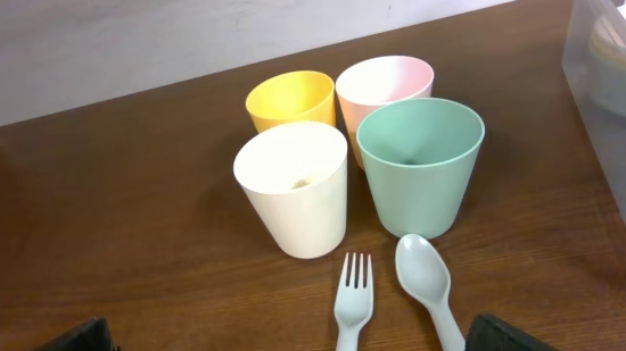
**Question:** Trimming one side off the image so that the container seen at (x=598, y=57) stays in, which side goes, the right or left?
**Answer:** left

**Question:** If the camera pans right, will the container seen at (x=598, y=57) drift toward the middle of the frame?
**Answer:** yes

